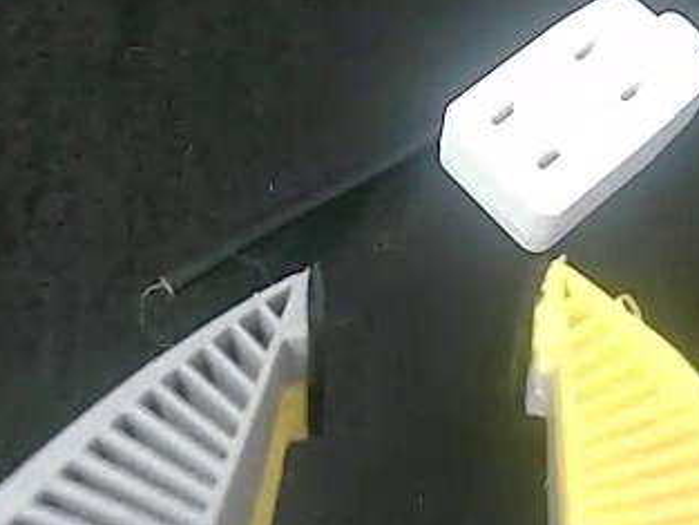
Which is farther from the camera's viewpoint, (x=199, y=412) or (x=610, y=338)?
(x=610, y=338)

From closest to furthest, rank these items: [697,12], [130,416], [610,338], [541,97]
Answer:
[130,416] < [610,338] < [541,97] < [697,12]

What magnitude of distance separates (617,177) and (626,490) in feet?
0.319

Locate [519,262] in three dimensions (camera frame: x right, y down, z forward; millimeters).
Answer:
(32, 0, 191)

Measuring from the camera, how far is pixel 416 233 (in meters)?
0.194

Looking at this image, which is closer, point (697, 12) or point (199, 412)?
point (199, 412)

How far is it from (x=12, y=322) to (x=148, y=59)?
6.0cm

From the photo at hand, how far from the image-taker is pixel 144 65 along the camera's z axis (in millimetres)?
211

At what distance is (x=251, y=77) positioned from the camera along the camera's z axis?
0.687ft

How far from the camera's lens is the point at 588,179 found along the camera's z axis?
0.587ft

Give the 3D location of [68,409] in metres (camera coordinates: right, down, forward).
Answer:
(-0.048, 0.025, 0.184)

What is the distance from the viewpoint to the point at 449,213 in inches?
7.71

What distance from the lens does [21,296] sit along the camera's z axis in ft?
0.631

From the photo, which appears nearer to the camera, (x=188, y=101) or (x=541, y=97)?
(x=541, y=97)

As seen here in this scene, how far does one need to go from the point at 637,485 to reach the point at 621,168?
0.096m

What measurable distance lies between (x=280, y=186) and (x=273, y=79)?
25mm

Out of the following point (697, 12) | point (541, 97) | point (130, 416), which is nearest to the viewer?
point (130, 416)

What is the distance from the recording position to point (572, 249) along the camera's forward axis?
7.57 inches

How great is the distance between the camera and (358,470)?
0.585 feet

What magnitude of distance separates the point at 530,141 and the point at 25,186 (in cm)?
9.7

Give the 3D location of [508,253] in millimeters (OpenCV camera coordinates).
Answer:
(30, -2, 192)

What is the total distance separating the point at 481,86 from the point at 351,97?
32mm

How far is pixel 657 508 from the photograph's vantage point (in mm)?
95
